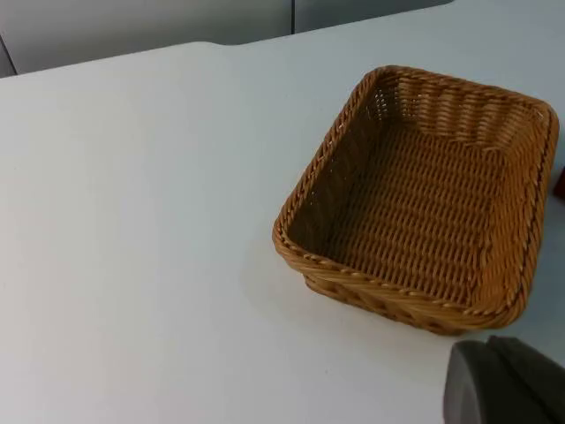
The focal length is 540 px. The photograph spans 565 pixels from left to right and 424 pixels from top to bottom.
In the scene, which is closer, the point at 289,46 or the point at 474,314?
the point at 474,314

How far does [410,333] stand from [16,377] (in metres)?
0.318

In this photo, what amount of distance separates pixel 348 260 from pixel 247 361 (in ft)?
0.427

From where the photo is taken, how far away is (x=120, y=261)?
1.649 ft

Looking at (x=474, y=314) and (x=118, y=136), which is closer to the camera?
(x=474, y=314)

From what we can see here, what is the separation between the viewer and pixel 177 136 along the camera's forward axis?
623mm

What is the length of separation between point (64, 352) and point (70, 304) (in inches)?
1.82

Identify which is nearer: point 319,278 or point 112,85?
point 319,278

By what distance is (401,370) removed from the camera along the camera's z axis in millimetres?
430

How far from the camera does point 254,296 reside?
1.563 feet

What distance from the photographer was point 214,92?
680 millimetres

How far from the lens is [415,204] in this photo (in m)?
0.539

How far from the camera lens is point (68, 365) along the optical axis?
436mm

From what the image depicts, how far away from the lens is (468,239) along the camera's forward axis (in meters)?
0.507

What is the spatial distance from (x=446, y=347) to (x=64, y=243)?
35.8 centimetres

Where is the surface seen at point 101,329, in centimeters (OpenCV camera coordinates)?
(-15.5, 9.0, 45.6)

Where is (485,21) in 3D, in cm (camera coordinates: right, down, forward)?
(29.3, -29.3, 80.0)

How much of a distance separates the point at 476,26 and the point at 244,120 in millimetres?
393

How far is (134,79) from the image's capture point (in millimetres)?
701

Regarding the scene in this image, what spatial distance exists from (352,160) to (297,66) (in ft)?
0.745

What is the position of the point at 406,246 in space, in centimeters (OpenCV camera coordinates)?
(11.2, 2.3, 50.4)
